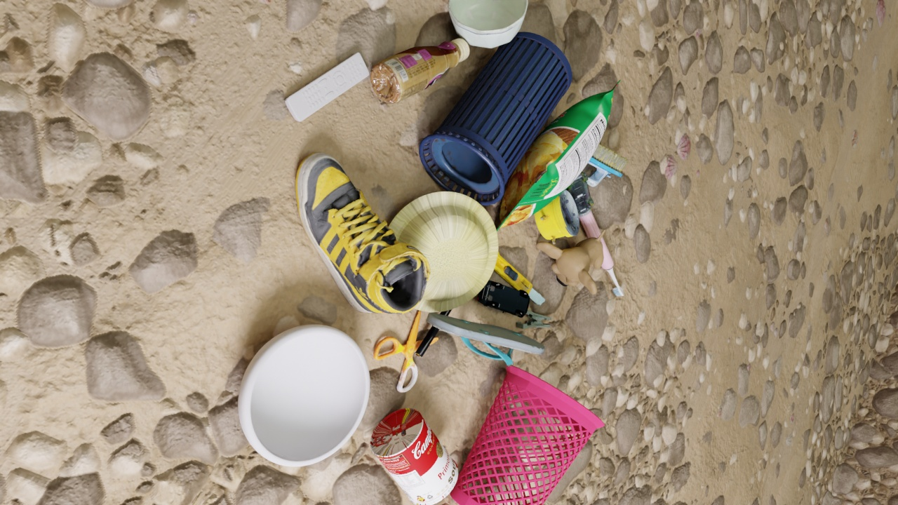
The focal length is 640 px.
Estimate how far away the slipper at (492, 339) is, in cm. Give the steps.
Opposite edges: (428, 314), (541, 353)
True size across the line of sight: about 18.6 cm
Size in pixels = sqrt((541 - 428)^2 + (353 - 314)^2) = 120 px
Depth = focal length * true size / size in pixels = 640 * 18.6 / 120 = 99.2 cm
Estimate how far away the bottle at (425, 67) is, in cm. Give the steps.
Opposite edges: (372, 89), (468, 44)
True size across the line of sight: about 15.0 cm
Size in pixels = sqrt((468 - 372)^2 + (89 - 44)^2) = 106 px
Depth = focal length * true size / size in pixels = 640 * 15.0 / 106 = 90.6 cm
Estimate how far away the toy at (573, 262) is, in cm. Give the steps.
Opposite edges: (536, 247), (602, 247)
True size across the line of sight: about 12.0 cm
Size in pixels = 602 - 536 = 66 px
Depth = focal length * true size / size in pixels = 640 * 12.0 / 66 = 116.4 cm
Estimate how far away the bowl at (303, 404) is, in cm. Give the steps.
Opposite edges: (303, 325), (303, 466)
True size across the line of sight: about 17.9 cm
Size in pixels = 466 - 325 = 141 px
Depth = focal length * true size / size in pixels = 640 * 17.9 / 141 = 81.2 cm
